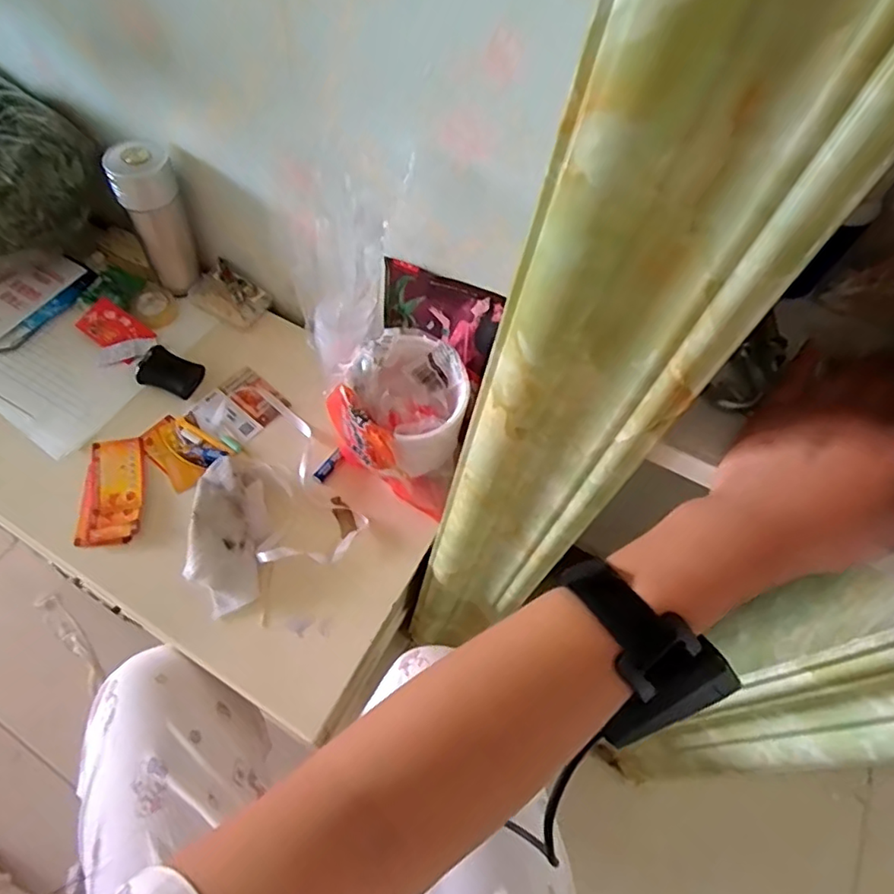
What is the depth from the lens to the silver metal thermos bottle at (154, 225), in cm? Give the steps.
Edge pixels: (121, 142), (186, 294)
Actual span across the view ≈ 20.3 cm
Apparent span = sqrt((186 - 121)^2 + (294 - 142)^2) = 165 px
Focal length ≈ 590 px
Distance from the camera = focal length * actual span / apparent span = 590 * 20.3 / 165 = 72.6 cm
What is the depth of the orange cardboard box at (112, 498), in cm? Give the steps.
Edge pixels: (124, 439), (105, 546)
Actual span across the view ≈ 11.8 cm
Apparent span = sqrt((124 - 105)^2 + (546 - 439)^2) = 109 px
Distance from the camera = focal length * actual span / apparent span = 590 * 11.8 / 109 = 63.9 cm
